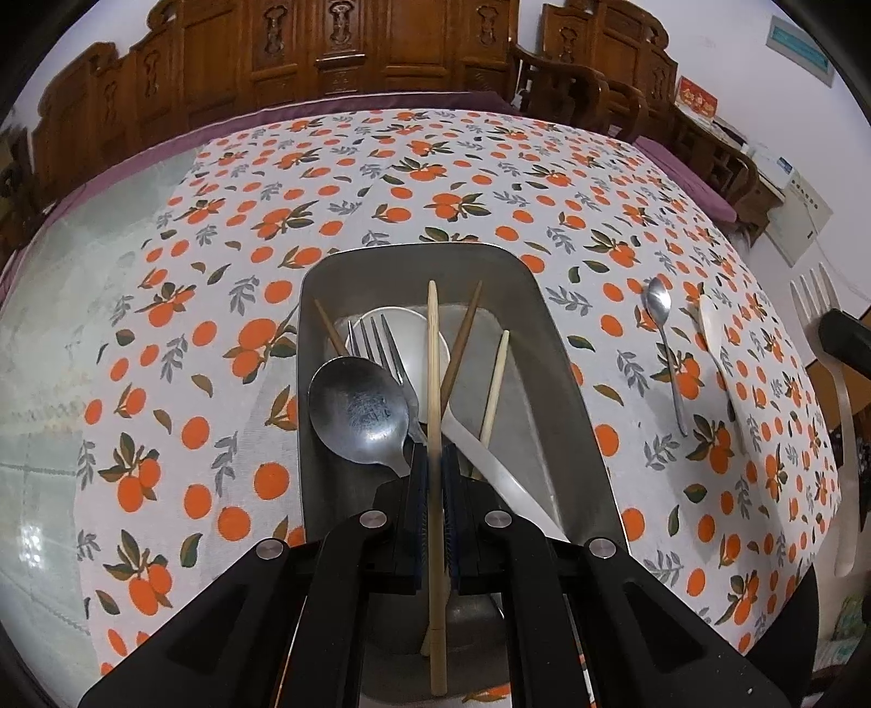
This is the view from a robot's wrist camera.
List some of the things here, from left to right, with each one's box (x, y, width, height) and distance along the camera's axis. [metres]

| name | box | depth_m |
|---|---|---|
| orange print tablecloth | [75, 110, 764, 561] | 0.205 |
| gray metal tray | [297, 243, 328, 461] | 0.181 |
| metal spoon | [308, 357, 102, 120] | 0.138 |
| metal fork | [349, 314, 78, 130] | 0.152 |
| white plastic spoon | [354, 307, 214, 234] | 0.181 |
| metal spoon | [642, 277, 46, 160] | 0.237 |
| white plastic spoon | [699, 295, 48, 159] | 0.239 |

